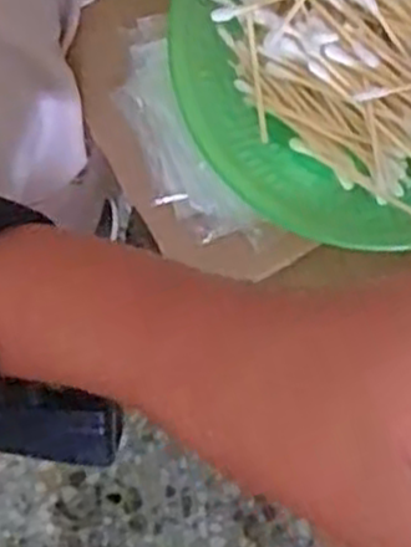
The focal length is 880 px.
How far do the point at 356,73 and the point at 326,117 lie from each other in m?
0.02

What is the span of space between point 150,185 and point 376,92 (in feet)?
0.33

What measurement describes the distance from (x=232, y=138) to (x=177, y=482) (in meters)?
0.49

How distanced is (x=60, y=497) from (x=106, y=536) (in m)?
0.05

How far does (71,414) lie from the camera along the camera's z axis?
0.968 feet

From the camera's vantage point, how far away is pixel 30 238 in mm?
254

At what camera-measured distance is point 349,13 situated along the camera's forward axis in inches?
13.38

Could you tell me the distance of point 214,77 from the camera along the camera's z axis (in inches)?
13.68

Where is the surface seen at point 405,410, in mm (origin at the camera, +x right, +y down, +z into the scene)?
(43, 29, 195)

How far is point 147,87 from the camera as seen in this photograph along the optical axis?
349 millimetres

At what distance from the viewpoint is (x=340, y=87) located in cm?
33.7

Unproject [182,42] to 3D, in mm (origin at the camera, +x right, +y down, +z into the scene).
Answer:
(-9, -91, 339)

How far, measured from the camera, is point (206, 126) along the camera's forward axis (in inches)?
13.57

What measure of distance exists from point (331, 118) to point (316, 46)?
0.03 m

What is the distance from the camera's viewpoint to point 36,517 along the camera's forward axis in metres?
0.79

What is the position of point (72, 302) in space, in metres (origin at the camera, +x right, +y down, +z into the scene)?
(-0.035, 0.007, 0.241)

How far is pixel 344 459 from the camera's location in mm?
203
